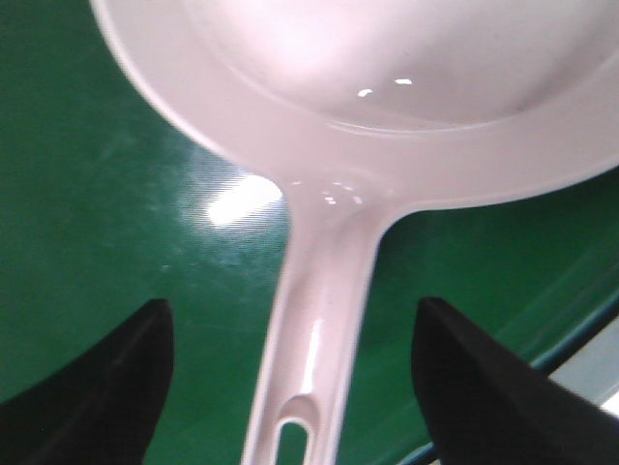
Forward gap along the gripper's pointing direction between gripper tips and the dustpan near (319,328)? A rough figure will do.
That'd be 0.03 m.

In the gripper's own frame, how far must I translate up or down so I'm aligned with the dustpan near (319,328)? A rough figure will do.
You'd move 0.02 m down.

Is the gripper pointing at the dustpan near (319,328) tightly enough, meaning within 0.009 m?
No

